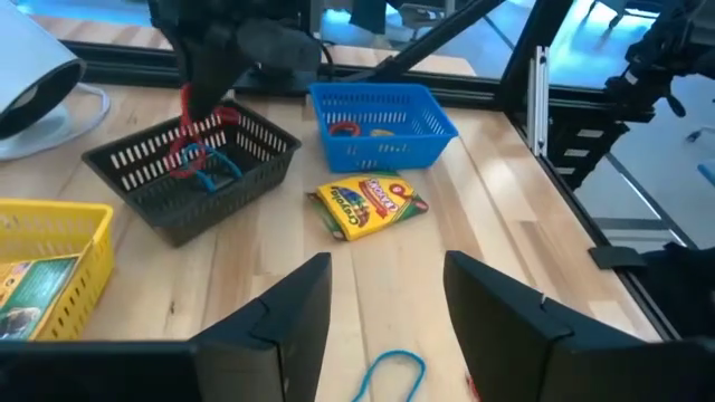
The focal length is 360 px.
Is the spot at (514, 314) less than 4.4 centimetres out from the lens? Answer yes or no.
no
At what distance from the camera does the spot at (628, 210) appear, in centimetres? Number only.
181.4
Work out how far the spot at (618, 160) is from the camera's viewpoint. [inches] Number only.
83.9
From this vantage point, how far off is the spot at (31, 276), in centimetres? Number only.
23.4
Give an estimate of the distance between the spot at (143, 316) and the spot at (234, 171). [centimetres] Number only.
16.8
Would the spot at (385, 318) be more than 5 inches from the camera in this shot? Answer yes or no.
yes
